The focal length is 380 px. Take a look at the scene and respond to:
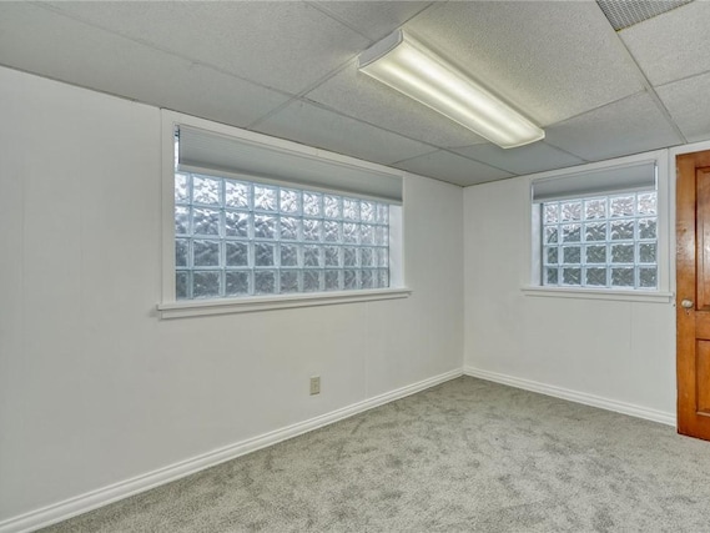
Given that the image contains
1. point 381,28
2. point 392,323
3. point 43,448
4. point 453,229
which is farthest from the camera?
point 453,229

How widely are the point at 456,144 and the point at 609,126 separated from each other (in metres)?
0.97

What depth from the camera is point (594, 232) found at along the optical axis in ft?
10.9

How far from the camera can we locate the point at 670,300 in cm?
280

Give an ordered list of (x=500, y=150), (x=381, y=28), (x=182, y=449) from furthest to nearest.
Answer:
1. (x=500, y=150)
2. (x=182, y=449)
3. (x=381, y=28)

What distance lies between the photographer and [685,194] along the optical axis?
2627 mm

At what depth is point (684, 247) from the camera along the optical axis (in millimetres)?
2647

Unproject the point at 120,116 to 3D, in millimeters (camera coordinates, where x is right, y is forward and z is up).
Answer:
(-1264, 2081, 810)

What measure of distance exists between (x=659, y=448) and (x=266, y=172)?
3227 mm

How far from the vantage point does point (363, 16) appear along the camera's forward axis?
139cm

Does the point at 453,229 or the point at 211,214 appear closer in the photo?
the point at 211,214

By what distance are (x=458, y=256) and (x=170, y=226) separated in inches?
116

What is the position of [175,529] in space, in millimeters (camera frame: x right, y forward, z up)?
(-837, 1791, -1231)

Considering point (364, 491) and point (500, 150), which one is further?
point (500, 150)

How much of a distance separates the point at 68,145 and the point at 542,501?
3.02m

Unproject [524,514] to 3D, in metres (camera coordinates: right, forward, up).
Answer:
(0.83, 1.81, -1.22)

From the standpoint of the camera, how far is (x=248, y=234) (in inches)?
104

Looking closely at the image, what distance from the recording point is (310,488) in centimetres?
207

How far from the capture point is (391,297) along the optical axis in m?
3.43

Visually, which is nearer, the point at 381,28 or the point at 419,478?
the point at 381,28

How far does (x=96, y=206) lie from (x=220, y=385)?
124cm

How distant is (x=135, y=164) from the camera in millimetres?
2132

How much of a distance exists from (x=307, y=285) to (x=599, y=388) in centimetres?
268
